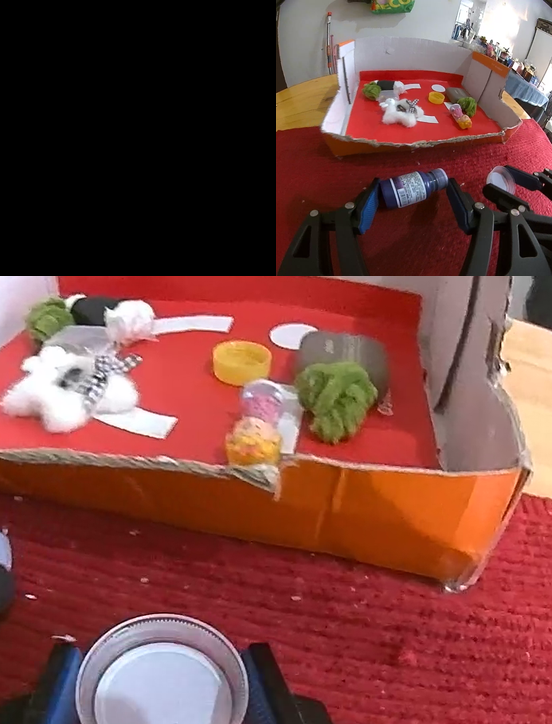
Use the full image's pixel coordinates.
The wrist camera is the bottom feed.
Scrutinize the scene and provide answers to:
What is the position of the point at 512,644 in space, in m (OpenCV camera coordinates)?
(0.084, 0.046, 0.150)

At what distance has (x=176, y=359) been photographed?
0.261m

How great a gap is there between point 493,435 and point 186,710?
13.8 cm

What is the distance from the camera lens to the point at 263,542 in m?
0.164

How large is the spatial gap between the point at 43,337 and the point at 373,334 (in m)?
0.200

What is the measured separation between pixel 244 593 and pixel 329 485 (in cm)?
5.1

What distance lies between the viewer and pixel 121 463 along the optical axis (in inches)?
4.88

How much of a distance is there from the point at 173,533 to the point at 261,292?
0.665 feet

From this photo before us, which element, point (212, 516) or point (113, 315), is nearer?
point (212, 516)

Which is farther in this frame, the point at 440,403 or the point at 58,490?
the point at 440,403

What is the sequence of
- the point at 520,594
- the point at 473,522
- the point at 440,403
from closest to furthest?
the point at 473,522 < the point at 520,594 < the point at 440,403

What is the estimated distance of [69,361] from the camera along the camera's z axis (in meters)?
0.224

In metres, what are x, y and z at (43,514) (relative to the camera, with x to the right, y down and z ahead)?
(-0.088, 0.005, 0.171)

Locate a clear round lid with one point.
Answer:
(161,704)

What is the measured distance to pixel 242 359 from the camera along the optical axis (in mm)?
254

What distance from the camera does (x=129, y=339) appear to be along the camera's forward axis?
0.859ft

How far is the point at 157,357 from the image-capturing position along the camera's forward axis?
26.1 cm

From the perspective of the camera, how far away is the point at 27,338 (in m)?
0.272
